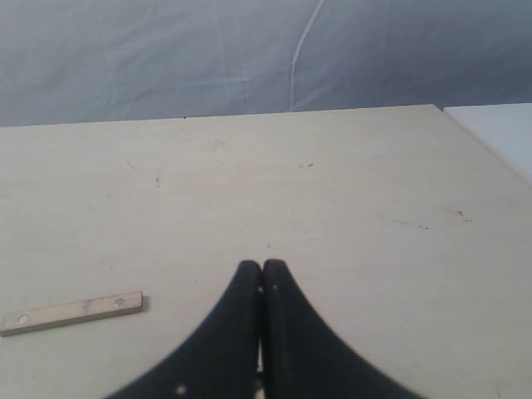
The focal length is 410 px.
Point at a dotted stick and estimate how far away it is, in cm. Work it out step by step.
Position in the image: (71, 312)
Edge pixels: (69, 302), (73, 323)
Span in the image = √((73 − 69)² + (323 − 302)²) = 21 px
Actual span ≈ 1.8 cm
Depth = focal length × actual span ÷ span in the image = 410 × 1.8 ÷ 21 = 35.1 cm
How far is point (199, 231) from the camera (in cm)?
42.8
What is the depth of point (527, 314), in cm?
34.0
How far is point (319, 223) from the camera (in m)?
0.440
